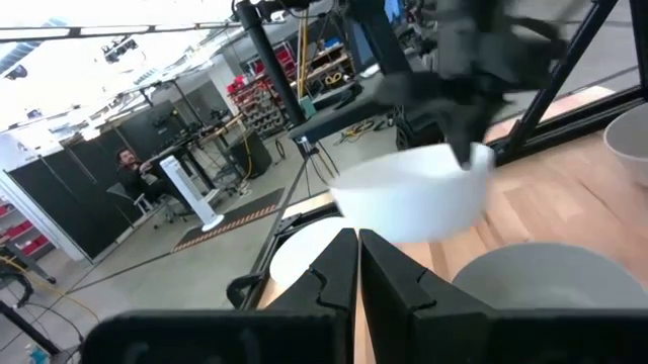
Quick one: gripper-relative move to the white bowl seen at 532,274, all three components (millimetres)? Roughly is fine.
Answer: right by 210, down by 154 and forward by 200
